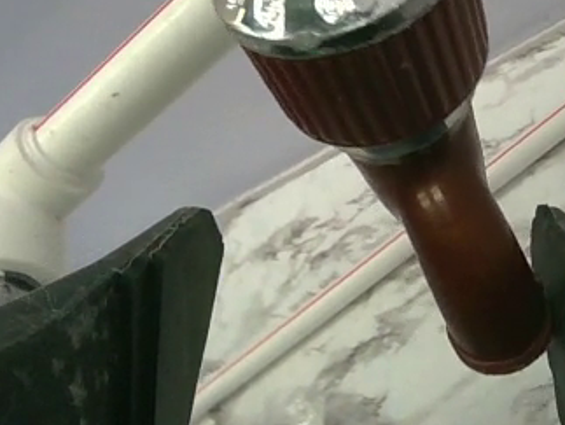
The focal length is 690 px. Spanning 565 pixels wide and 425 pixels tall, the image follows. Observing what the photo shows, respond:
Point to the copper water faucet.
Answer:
[429,184]

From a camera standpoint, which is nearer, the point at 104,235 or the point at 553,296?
the point at 553,296

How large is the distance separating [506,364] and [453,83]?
5.5 cm

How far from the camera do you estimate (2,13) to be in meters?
0.649

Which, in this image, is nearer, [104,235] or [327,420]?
[327,420]

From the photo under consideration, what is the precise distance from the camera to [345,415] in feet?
1.968

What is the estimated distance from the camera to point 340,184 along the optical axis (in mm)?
744

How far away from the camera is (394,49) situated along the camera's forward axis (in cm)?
8.9

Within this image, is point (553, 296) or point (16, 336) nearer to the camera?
point (16, 336)

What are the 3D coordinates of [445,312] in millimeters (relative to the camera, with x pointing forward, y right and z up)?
(125, 30, -18)

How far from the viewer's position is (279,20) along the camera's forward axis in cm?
9.1

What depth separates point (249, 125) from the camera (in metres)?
0.772

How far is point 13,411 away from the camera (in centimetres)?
8.0

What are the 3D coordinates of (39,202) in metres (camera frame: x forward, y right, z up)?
(0.244, -0.079, 0.004)

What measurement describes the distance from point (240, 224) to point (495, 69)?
0.360 metres

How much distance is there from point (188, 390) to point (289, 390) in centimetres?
54.4

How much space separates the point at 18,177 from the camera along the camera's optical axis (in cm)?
24.2

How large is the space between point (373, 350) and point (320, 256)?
0.447 feet
